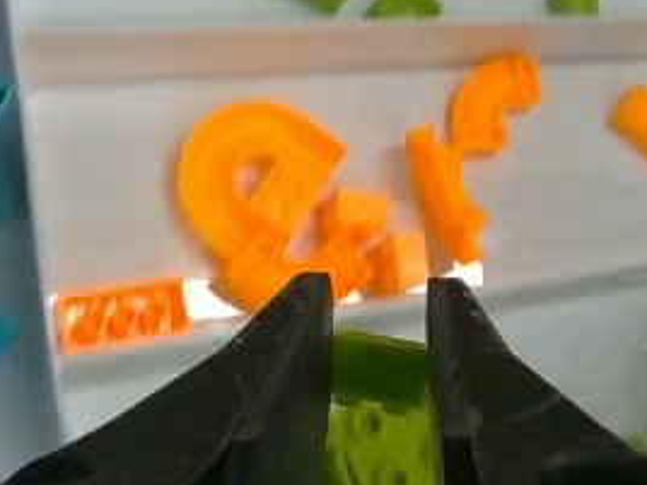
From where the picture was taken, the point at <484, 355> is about 11 cm away.
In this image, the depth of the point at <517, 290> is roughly 29 cm.
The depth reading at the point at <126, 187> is 26 cm.
